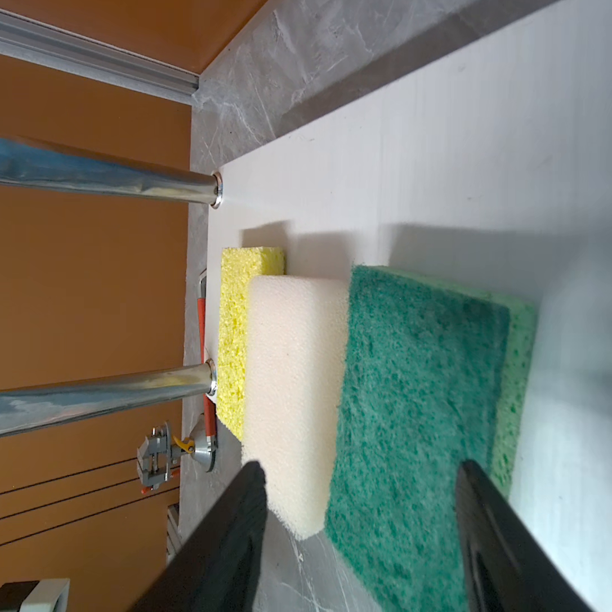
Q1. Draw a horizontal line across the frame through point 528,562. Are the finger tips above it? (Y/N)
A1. Y.

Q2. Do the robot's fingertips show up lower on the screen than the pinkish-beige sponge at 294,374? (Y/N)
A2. Y.

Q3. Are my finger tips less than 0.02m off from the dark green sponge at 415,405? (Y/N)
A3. N

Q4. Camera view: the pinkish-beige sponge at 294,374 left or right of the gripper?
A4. Pretty sure it's left.

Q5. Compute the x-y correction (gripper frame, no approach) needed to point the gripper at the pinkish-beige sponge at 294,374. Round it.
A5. It's 0.03m left and 0.04m down.

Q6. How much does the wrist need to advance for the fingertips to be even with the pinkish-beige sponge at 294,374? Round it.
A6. Close to 0.08m.

